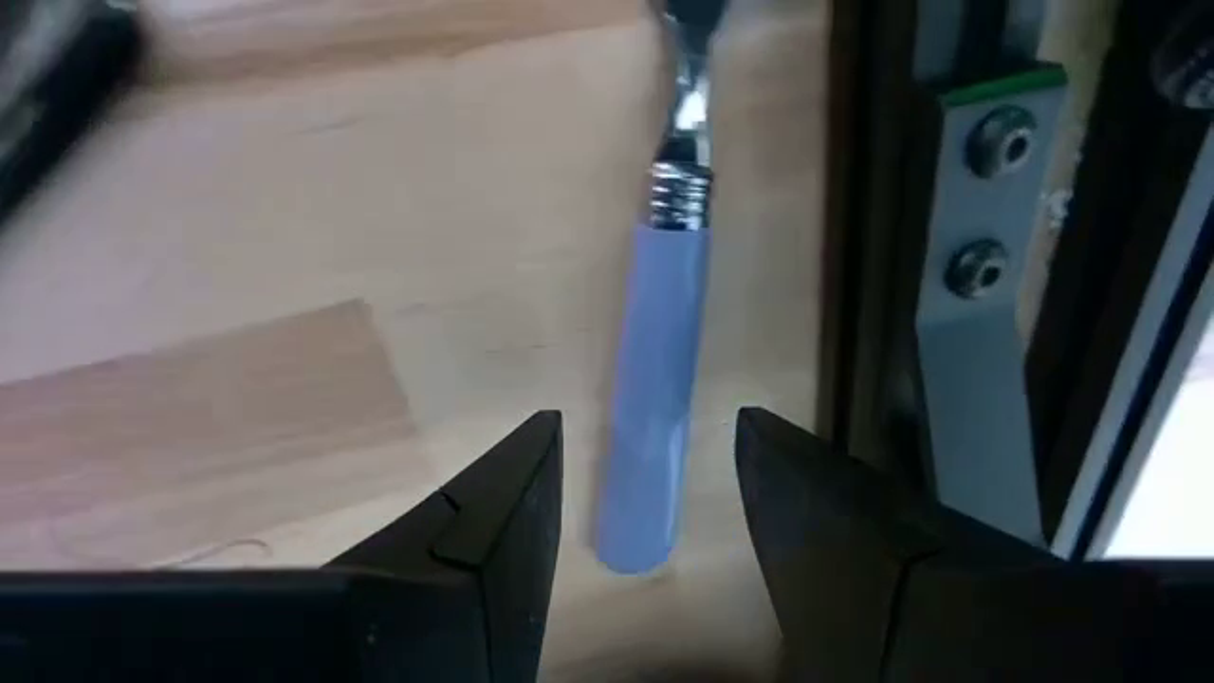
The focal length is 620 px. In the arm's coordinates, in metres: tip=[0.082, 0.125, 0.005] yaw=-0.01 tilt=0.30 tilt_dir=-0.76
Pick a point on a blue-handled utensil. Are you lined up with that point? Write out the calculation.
Blue-handled utensil: pixel (668, 277)
Spot straight below the gripper: (645, 401)
Error right in the image ≈ 0.004 m
Error up in the image ≈ 0.025 m
Image right, in the arm's axes = (cos(yaw), sin(yaw)) = (cos(-0.01), sin(-0.01)) = (1.000, -0.010)
Image up, in the arm's axes = (-sin(yaw), cos(yaw)) = (0.010, 1.000)
Move = error right · image right + error up · image up = 0.004 · (1.000, -0.010) + 0.025 · (0.010, 1.000) = (0.004, 0.025) m
Goal = tip + move = (0.082, 0.125) + (0.004, 0.025) = (0.086, 0.150) m
Length of the move = √(0.004² + 0.025²) = 0.025 m
Lined up (within 0.02 m)? 0.025 ≥ 0.02, so no
